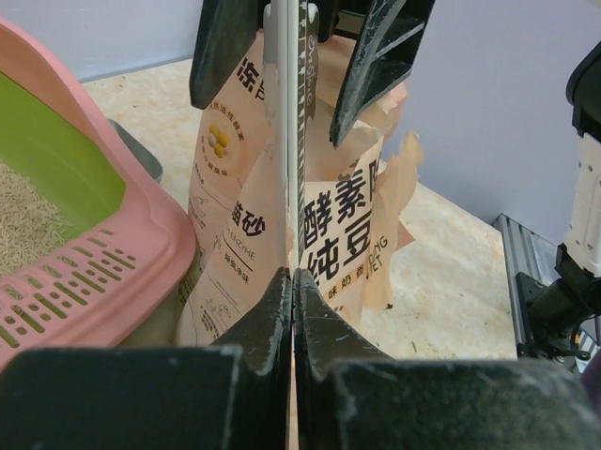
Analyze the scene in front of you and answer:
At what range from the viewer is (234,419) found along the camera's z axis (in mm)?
35

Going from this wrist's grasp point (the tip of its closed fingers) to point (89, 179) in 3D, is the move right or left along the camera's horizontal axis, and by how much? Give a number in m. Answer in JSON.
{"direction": "left", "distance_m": 0.195}

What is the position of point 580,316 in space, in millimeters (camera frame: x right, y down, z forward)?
(381, 125, 554)

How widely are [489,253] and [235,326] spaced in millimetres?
716

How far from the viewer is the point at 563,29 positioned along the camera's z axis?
2.270ft

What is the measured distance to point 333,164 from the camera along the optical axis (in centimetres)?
18.4

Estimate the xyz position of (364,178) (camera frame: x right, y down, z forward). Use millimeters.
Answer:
(31, -23, 199)

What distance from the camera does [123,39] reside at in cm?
65.1

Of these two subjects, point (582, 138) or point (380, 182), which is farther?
point (582, 138)

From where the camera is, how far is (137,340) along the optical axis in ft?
1.06

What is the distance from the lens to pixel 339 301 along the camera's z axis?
0.22 m

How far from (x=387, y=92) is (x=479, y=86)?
0.69 m

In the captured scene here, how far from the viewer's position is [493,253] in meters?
0.72

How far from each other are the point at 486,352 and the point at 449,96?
20.06 inches

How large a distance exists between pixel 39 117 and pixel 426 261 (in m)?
0.52

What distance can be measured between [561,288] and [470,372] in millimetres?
643

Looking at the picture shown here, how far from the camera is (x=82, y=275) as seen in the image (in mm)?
248

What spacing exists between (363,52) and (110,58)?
2.071ft

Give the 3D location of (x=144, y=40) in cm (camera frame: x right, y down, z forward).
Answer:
(-27.2, -32.1, 69.6)

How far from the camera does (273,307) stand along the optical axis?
103 millimetres

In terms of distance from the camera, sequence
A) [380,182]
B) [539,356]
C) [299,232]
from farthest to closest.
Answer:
[539,356]
[380,182]
[299,232]

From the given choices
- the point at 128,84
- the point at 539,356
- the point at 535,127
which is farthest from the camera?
the point at 535,127

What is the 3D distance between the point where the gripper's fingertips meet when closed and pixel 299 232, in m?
0.03

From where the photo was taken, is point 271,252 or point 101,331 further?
point 101,331

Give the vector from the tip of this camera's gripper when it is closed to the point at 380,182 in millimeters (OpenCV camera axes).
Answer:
(45, -42, 66)

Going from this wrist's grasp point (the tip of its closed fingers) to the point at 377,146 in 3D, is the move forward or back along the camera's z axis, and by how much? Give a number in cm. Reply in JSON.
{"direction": "forward", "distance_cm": 4.5}

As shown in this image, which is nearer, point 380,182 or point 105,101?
point 380,182
